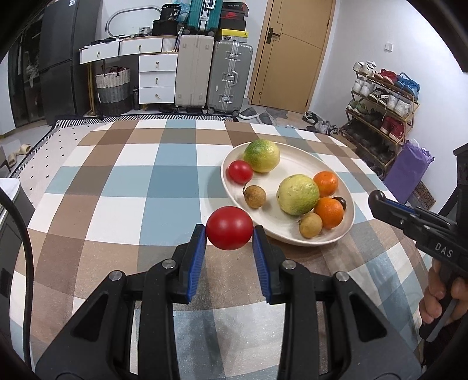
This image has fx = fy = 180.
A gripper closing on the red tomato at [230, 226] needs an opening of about 1.2 inches.
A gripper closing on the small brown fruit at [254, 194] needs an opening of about 0.9 inches.
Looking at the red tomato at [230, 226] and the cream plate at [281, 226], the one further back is the cream plate.
